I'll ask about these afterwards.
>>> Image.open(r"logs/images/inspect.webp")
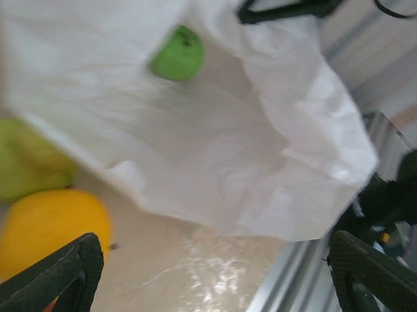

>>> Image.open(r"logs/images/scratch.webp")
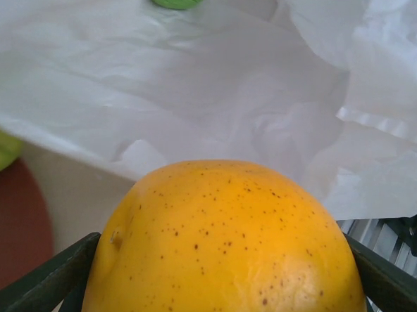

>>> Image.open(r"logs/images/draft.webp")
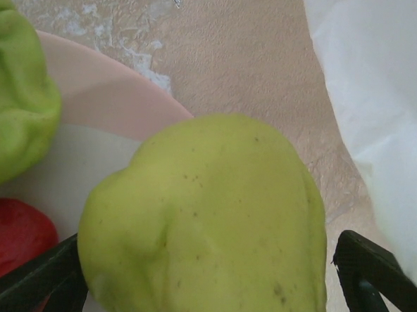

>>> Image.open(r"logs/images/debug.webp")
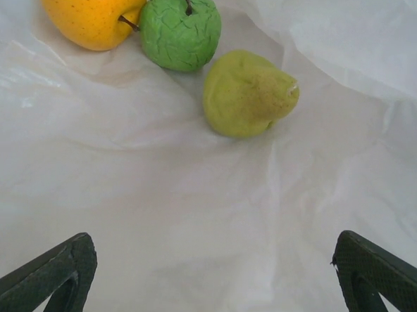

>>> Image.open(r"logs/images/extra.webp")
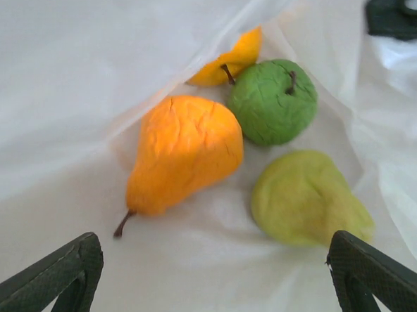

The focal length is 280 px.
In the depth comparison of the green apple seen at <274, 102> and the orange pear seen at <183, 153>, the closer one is the orange pear.
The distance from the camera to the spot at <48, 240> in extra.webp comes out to sixteen centimetres.
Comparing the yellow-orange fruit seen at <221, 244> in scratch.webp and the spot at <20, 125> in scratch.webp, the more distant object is the spot at <20, 125> in scratch.webp.
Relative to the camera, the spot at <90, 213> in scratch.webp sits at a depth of twenty centimetres.
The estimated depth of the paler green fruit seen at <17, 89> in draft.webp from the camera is seven centimetres.
